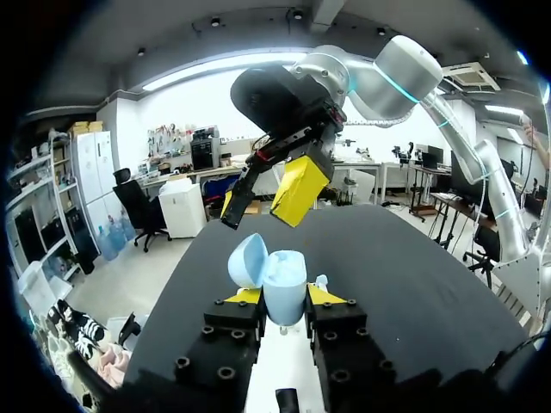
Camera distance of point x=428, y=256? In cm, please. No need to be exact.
35 cm.
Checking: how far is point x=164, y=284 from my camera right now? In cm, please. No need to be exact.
133 cm.
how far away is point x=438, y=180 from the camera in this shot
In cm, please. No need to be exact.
289 cm.
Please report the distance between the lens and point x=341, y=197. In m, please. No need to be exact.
2.82 m.
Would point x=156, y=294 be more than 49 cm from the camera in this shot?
Yes.
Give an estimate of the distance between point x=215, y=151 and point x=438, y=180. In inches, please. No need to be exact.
172 in.
